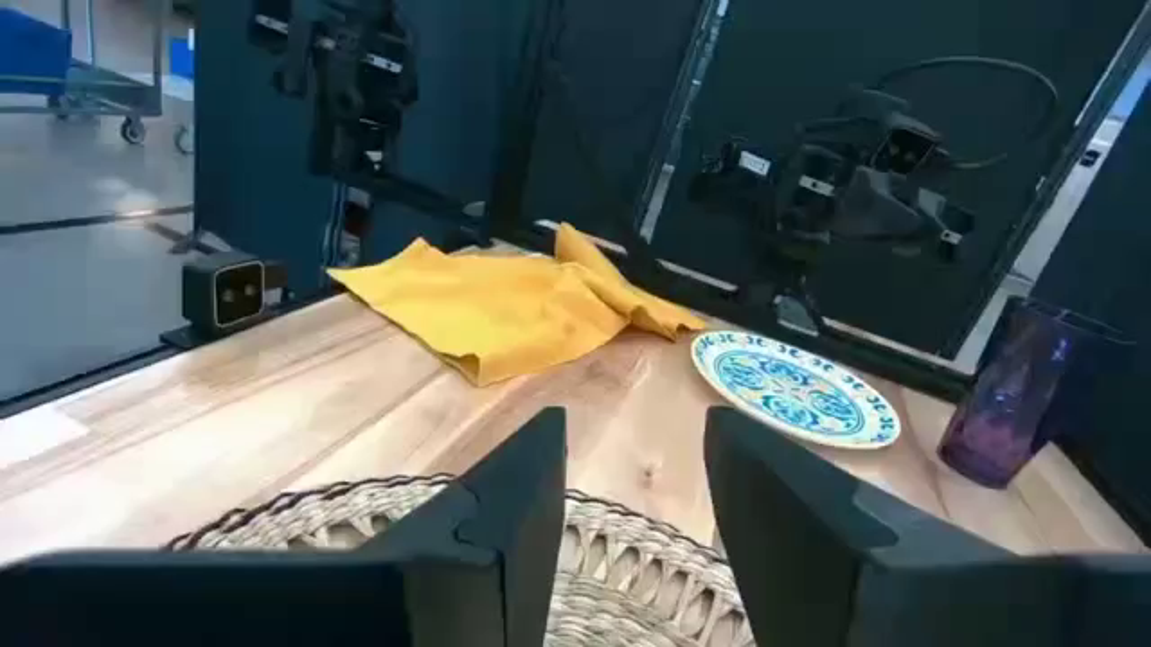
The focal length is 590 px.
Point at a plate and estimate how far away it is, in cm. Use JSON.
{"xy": [788, 387], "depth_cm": 58.5}
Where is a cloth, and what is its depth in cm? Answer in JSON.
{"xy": [513, 313], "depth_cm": 55.6}
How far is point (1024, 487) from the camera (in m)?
0.528
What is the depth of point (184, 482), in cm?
28.4
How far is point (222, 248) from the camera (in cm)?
219.5
